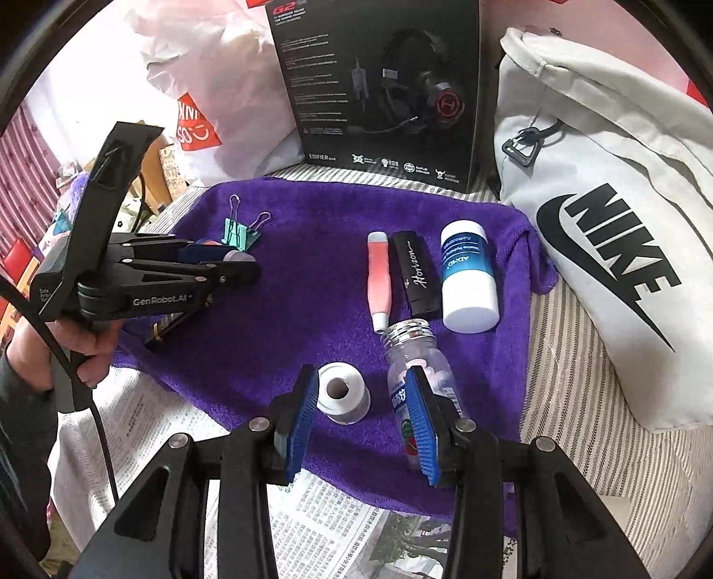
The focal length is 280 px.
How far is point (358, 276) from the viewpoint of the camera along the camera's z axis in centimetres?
20.9

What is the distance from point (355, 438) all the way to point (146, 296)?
0.469ft

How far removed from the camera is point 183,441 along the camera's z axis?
0.203 feet

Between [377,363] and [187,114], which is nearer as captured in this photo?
[377,363]

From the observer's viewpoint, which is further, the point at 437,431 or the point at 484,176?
the point at 484,176

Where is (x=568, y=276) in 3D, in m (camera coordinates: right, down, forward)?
(0.160, -0.021, 0.169)

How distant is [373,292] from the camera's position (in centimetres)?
18.7

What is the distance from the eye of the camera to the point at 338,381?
0.456 ft

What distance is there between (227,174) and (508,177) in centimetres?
33.6

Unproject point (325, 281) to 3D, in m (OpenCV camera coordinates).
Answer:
(-0.028, -0.017, 0.211)

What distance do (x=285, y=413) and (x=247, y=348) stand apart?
4.79 inches

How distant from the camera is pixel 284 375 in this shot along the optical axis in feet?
0.569

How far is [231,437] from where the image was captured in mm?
67

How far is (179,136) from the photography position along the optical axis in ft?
0.804

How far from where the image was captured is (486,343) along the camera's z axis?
165 millimetres

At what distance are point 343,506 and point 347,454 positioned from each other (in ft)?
0.117

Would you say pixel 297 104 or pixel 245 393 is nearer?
pixel 245 393

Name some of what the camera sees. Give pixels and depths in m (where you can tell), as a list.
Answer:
- newspaper [321, 543]
- clear bottle [440, 378]
- white roll [343, 391]: 0.138 m
